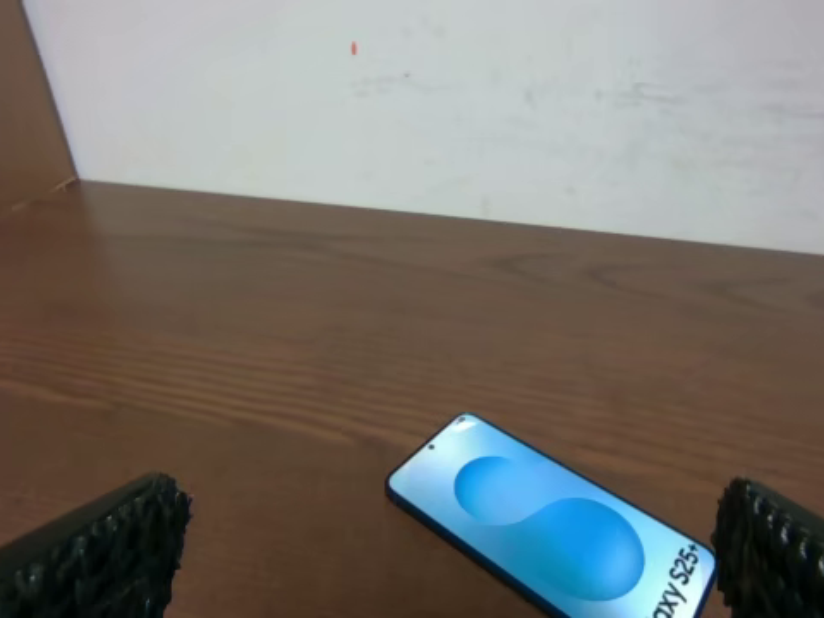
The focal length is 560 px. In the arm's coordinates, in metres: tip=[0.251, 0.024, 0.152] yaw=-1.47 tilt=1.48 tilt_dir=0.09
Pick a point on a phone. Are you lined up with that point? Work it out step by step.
Phone: at (586, 555)
Where the gripper would land, going straight down: below the picture
Offset right in the picture ~ 0.070 m
Offset up in the picture ~ 0.098 m
Picture right, in the arm's axes = (cos(yaw), sin(yaw)) = (cos(-1.47), sin(-1.47)) = (0.101, -0.995)
Picture up, in the arm's axes = (-sin(yaw), cos(yaw)) = (0.995, 0.101)
Move = offset right * picture right + offset up * picture up = 0.070 * (0.101, -0.995) + 0.098 * (0.995, 0.101) = (0.105, -0.060) m
Goal = tip + move = (0.251, 0.024) + (0.105, -0.060) = (0.356, -0.036) m
Distance to move = sqrt(0.105**2 + (-0.060)**2) = 0.121 m
Lined up (within 0.02 m)? 0.121 >= 0.02, so no
